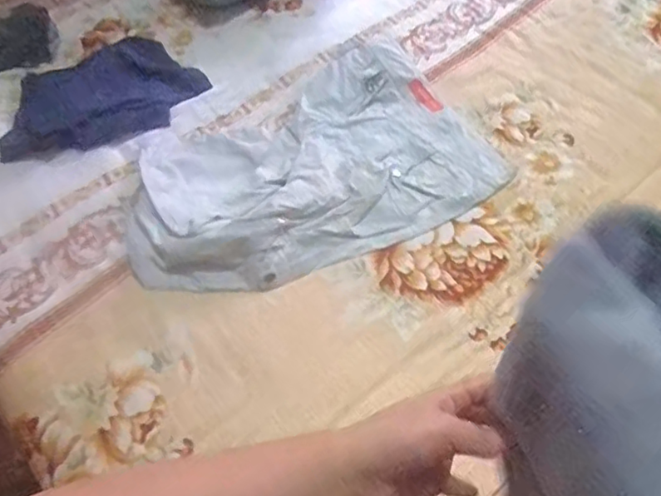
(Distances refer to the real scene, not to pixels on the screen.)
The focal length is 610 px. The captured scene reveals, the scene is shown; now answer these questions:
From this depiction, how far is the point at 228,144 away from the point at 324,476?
0.587 m

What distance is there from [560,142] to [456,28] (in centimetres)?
31.0

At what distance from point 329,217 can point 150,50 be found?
42.2cm

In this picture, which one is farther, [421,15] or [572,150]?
[421,15]

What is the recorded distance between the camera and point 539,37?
0.981m

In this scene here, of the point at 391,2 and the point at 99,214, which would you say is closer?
the point at 99,214

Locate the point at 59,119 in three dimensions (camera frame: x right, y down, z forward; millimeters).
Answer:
(-369, -175, 830)

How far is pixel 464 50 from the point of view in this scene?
38.36 inches

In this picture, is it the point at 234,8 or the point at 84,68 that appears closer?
the point at 84,68

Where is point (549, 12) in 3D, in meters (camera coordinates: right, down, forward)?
(0.365, -0.392, 1.023)

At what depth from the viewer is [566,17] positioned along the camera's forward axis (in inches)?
39.84

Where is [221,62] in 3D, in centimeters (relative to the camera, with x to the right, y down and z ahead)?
(-18.0, -30.5, 100.8)

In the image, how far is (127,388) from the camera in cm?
61.7

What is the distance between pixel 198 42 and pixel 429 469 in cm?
87.5

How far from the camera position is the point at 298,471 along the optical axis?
0.363 m

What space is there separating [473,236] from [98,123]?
20.78 inches

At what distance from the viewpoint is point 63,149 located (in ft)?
2.745

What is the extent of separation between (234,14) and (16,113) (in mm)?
402

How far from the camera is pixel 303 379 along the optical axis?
60.8cm

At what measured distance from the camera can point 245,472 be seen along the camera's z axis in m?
0.354

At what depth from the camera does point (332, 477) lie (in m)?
0.367

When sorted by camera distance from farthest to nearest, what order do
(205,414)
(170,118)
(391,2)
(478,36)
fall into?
(391,2) → (478,36) → (170,118) → (205,414)

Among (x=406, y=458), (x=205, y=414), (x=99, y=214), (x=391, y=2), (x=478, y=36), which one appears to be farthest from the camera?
(x=391, y=2)
